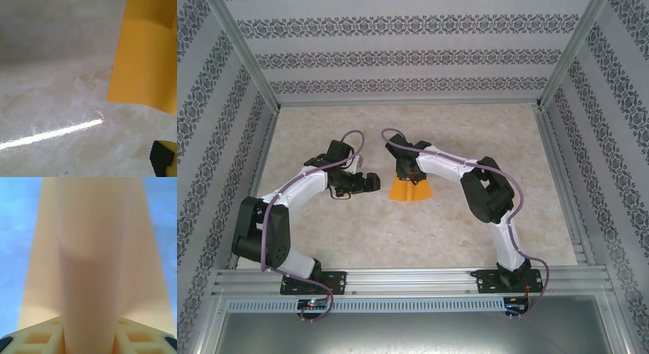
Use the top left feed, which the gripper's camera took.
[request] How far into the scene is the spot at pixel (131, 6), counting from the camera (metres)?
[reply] Roughly 0.176 m from the viewpoint.
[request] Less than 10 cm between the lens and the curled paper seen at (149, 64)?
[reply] no
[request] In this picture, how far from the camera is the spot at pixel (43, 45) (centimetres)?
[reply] 13.8 cm.
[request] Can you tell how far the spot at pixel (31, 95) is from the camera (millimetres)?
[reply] Roughly 142 mm.
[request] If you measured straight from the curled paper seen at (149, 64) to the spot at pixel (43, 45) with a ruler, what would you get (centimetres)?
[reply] Looks like 12.6 cm.
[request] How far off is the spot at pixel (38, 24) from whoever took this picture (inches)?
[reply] It's 5.2 in away.
